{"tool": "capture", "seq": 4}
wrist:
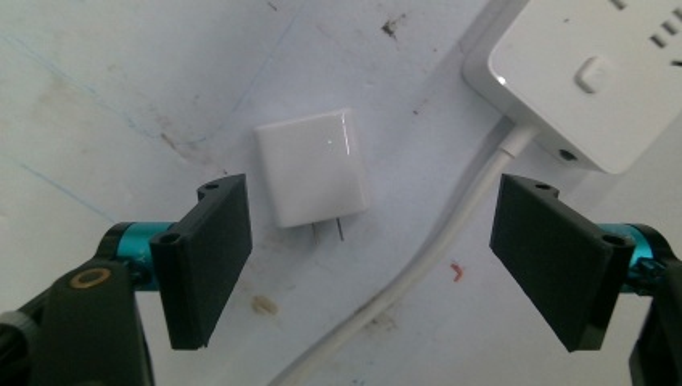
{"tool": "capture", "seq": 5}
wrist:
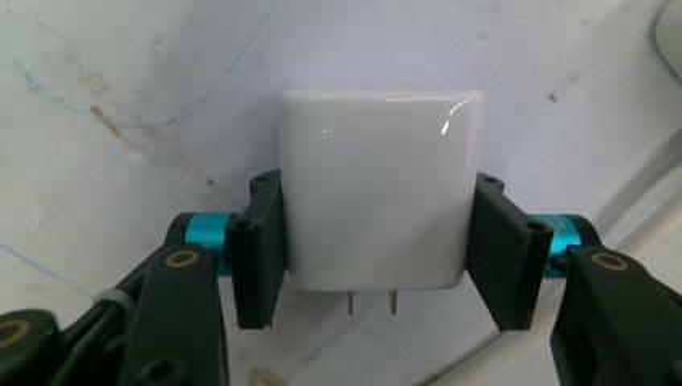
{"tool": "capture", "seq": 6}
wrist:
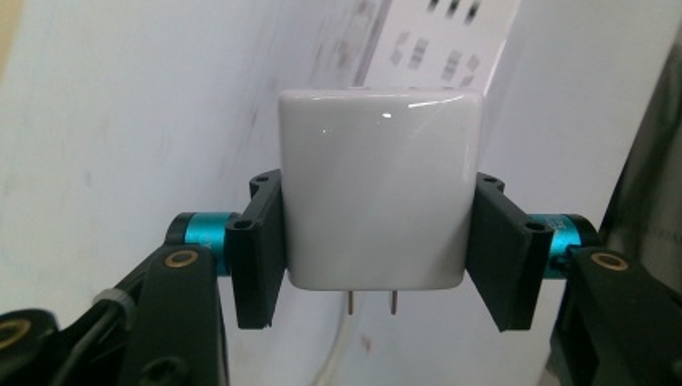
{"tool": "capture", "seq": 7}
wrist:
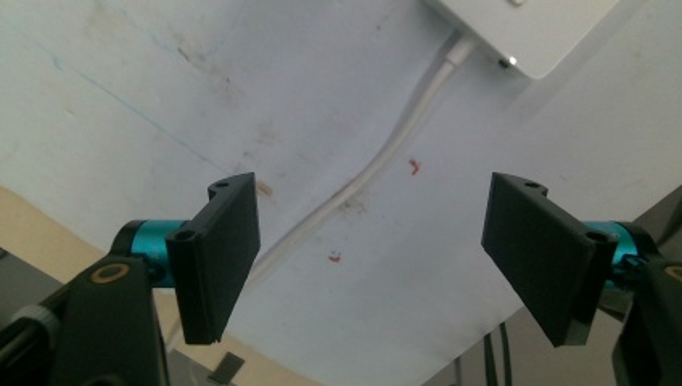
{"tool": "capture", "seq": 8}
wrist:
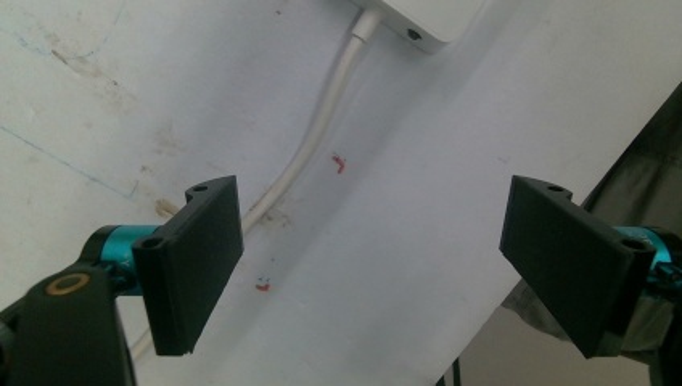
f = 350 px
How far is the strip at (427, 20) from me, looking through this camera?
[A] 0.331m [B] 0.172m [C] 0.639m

B

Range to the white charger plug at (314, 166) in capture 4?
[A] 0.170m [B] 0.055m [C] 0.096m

A

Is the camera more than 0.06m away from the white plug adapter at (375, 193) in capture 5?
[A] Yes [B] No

A

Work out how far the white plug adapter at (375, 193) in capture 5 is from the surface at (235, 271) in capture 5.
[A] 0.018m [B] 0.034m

B

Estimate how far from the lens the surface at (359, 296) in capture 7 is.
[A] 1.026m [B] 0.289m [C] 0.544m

B

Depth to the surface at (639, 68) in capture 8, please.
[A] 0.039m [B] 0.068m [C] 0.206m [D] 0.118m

C

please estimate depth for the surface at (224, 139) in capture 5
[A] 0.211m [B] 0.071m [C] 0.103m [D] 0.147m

C

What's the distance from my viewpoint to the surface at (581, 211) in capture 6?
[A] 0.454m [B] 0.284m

B

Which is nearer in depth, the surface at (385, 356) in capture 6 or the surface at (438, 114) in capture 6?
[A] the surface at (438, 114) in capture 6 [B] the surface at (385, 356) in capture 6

A

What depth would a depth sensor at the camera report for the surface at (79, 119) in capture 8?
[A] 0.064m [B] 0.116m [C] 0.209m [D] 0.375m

C

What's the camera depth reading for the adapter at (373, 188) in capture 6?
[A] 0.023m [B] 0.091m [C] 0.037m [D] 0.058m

B

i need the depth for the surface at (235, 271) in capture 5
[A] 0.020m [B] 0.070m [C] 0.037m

B

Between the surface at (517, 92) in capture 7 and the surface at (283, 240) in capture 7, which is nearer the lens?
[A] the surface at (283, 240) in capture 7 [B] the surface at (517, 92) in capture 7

B

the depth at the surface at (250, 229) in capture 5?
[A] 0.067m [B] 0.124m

A

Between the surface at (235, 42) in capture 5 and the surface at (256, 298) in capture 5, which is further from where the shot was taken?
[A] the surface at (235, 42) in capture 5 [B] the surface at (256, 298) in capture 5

A

